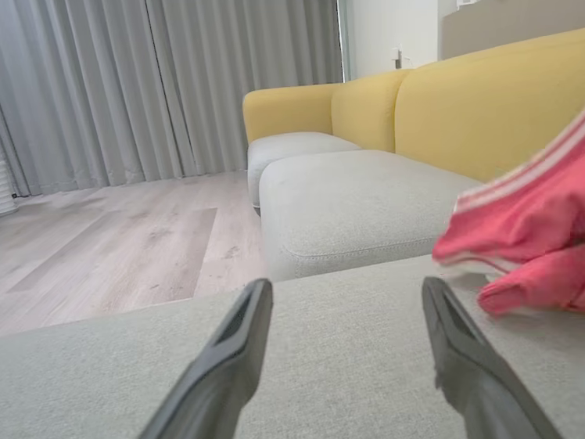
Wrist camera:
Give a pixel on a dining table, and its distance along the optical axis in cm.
not visible
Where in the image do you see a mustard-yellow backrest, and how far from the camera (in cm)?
(517,95), 84 cm
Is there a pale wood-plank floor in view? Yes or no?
yes
